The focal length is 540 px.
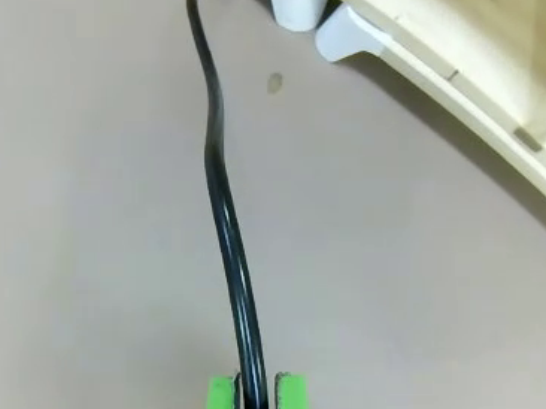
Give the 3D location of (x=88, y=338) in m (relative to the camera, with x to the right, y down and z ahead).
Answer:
(-0.115, 0.082, 0.317)

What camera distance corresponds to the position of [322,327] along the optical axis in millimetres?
339

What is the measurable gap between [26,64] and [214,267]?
0.20 meters

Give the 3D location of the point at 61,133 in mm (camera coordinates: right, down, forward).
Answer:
(-143, -51, 349)

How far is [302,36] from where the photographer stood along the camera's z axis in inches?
15.26

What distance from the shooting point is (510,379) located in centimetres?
34.7

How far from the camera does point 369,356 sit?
13.32 inches

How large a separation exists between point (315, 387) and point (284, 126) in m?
0.17

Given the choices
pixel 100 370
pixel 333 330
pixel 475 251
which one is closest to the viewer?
pixel 100 370

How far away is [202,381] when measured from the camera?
0.32 metres

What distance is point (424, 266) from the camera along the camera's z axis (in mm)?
358

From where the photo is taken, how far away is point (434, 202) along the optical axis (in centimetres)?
37.0

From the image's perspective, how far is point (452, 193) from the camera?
14.69 inches

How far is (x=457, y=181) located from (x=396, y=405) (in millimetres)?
163

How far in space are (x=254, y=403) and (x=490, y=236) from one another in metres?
0.29

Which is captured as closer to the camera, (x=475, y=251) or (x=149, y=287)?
(x=149, y=287)

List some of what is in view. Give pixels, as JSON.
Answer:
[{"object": "cable", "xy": [221, 193]}]
